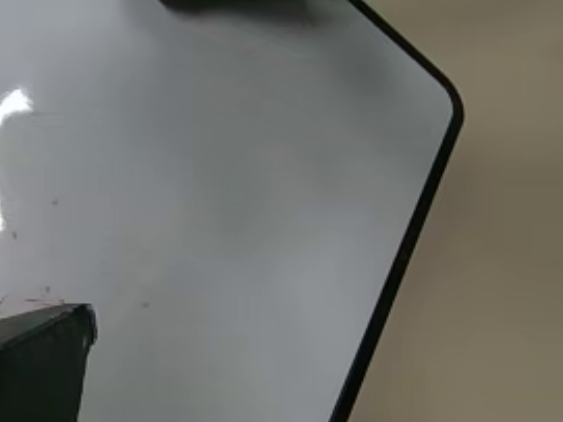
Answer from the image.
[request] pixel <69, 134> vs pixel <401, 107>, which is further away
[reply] That's pixel <401, 107>.
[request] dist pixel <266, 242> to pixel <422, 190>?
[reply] The distance is about 6.4cm.
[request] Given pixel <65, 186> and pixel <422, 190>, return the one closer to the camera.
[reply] Pixel <65, 186>, I think.
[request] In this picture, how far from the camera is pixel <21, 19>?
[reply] About 19.8cm from the camera.
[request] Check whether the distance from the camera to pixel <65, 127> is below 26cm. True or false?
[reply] true
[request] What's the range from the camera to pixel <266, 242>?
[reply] It's about 20.8cm away.
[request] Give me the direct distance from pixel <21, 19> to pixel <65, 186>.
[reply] Roughly 4.4cm.
